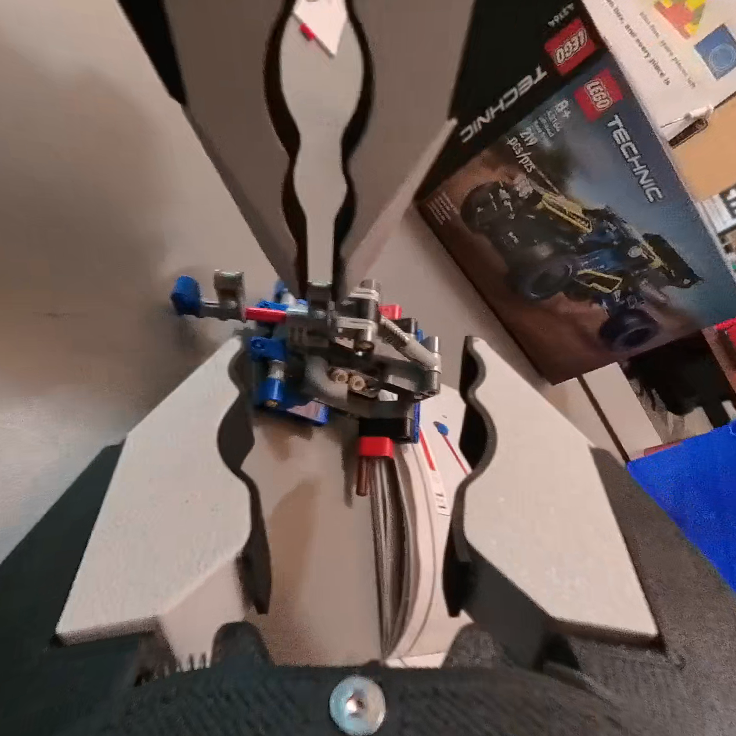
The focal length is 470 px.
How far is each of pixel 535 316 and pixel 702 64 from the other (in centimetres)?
22.0

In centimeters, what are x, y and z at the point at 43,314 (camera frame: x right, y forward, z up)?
(-9.6, 13.6, 1.6)

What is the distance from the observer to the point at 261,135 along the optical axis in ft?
0.36

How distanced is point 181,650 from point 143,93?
0.22m

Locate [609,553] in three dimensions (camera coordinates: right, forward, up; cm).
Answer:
(3.6, 7.0, -2.8)

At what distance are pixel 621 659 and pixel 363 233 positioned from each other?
4.22 inches

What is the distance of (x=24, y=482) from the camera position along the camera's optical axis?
0.383ft

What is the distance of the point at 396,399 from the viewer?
190 mm

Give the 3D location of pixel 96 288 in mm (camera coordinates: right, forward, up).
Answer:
(-89, 151, 26)

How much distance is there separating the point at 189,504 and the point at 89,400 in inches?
3.18

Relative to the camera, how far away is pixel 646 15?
0.36 meters

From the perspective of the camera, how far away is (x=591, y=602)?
64 mm

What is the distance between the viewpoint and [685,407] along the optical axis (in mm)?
2142

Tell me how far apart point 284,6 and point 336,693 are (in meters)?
0.12

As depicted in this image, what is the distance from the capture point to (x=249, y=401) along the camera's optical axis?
0.17m

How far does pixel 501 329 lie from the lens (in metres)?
0.38

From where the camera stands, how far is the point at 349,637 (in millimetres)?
168
